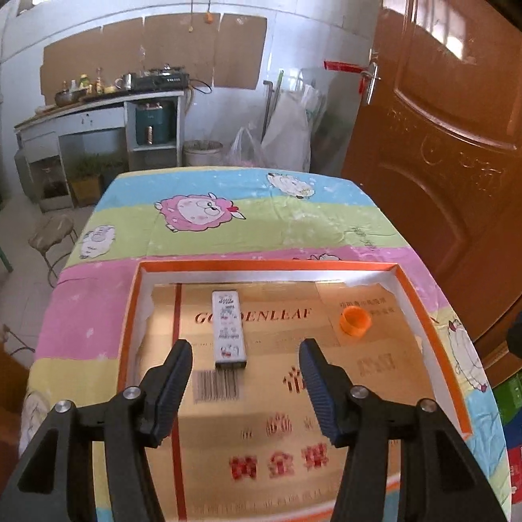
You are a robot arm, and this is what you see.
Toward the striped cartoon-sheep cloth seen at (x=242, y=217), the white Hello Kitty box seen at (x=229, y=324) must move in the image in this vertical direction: up.
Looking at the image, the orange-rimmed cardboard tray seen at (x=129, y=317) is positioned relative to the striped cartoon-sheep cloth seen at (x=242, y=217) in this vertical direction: down.
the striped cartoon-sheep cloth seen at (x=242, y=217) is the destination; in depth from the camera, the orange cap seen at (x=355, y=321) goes farther
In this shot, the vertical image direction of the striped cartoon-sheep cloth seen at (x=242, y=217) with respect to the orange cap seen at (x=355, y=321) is up.
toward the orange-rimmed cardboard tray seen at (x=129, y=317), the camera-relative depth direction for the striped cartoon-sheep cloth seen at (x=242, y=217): closer
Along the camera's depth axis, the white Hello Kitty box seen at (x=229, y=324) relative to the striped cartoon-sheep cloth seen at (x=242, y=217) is closer.
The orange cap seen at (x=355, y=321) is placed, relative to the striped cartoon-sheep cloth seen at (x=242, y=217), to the right in this shot.
